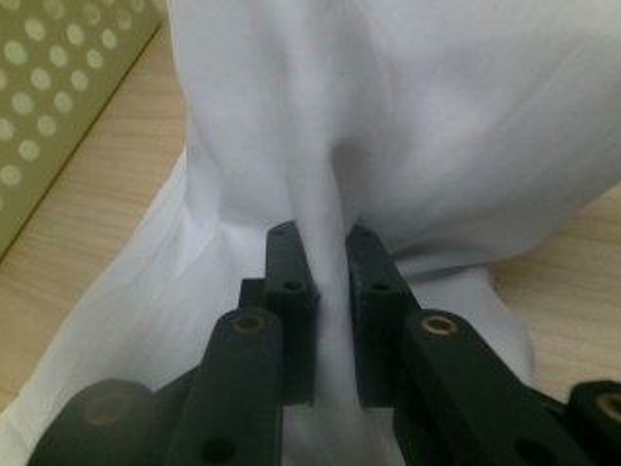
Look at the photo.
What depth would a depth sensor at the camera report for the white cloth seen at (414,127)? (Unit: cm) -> 9.3
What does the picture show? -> A black two-fingered gripper is pinching a fold of white cloth above a light wood-grain surface.
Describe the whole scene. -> A white cloth is bunched up between the two black fingers of a gripper, with its folds spreading across the view. Beneath it is a light wood-grain surface, and a yellow-green object with rows of round dots sits in the top-left corner.
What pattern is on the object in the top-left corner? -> It has rows of round, pale dots that look like holes.
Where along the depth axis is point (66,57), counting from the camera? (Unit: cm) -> 19.8
